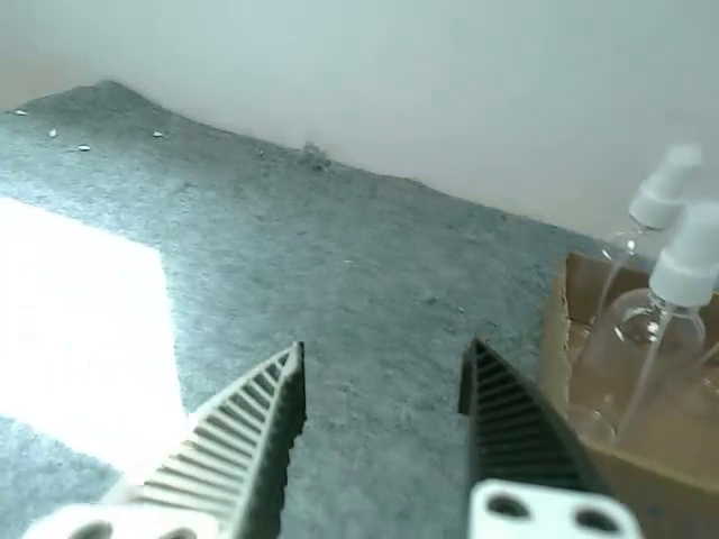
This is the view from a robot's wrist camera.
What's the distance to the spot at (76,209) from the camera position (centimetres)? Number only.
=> 39.8
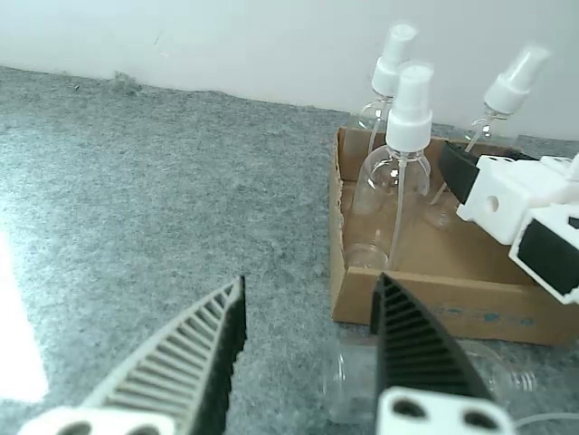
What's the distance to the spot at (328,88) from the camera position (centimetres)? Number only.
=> 46.3
